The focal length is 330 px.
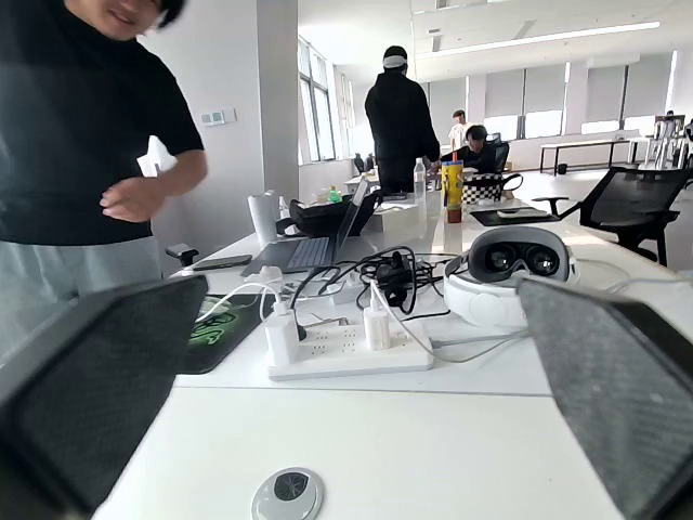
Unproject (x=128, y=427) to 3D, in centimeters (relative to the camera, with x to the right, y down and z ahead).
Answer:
(-4.4, 3.0, 6.4)

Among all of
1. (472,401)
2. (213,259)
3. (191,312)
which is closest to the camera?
(191,312)

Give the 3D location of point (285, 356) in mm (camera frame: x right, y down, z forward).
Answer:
(-86, 104, 413)

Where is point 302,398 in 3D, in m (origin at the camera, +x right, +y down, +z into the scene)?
(-0.060, 0.147, 0.389)

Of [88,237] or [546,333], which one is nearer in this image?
[546,333]

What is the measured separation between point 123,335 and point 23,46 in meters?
1.017

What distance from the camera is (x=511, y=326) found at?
0.446 meters

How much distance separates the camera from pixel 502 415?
333 mm

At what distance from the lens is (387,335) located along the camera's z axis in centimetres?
42.1

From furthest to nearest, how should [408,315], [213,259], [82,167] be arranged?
[213,259] > [82,167] > [408,315]

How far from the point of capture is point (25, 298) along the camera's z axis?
2.762ft

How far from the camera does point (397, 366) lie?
40.9cm

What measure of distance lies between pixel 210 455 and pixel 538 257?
0.599 metres

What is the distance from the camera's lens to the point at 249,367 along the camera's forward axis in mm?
466

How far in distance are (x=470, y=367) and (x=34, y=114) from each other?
1.019 metres

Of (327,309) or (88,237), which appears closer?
(327,309)

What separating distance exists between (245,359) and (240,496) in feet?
0.754

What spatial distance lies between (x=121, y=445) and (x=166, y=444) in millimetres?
350

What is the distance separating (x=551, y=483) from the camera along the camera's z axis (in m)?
0.260

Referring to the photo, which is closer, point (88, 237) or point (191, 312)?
point (191, 312)

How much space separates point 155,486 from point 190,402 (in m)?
0.116

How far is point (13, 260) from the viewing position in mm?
808

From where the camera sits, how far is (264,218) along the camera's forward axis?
120.5 centimetres
